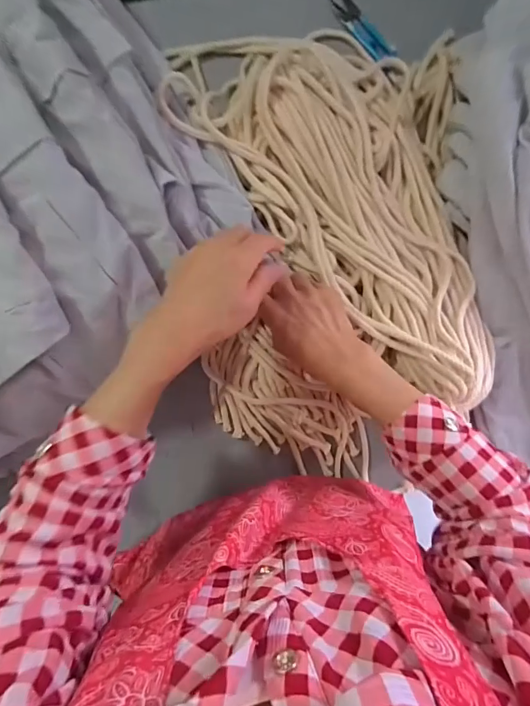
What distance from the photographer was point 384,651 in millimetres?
172

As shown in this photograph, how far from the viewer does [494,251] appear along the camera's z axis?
1.289ft

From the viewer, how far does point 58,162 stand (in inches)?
12.03

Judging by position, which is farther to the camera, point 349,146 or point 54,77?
point 349,146

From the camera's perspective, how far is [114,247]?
1.083 ft

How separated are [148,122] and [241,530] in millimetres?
351

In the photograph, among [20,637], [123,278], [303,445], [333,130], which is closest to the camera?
[20,637]

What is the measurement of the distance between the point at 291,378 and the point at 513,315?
241mm

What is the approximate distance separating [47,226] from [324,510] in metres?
0.306

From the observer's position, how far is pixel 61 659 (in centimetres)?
21.4

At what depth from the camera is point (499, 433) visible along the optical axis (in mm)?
452

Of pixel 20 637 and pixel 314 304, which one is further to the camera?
pixel 314 304

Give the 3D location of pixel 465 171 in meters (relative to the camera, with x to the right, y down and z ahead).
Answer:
(0.193, -0.174, 0.385)

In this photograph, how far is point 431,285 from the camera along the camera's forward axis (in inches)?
15.84

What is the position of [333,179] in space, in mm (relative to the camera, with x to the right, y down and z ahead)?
(68, -170, 400)

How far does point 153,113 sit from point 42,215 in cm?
13.8

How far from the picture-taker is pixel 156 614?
236 millimetres

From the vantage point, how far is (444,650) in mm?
175

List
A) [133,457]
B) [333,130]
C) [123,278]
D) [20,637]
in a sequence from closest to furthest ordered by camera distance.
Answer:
[20,637], [133,457], [123,278], [333,130]

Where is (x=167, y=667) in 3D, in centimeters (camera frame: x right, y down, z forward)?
(-4.6, 15.1, 19.2)

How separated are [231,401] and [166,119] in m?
0.291

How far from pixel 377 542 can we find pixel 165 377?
18.1 cm

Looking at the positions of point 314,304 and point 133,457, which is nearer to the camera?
point 133,457
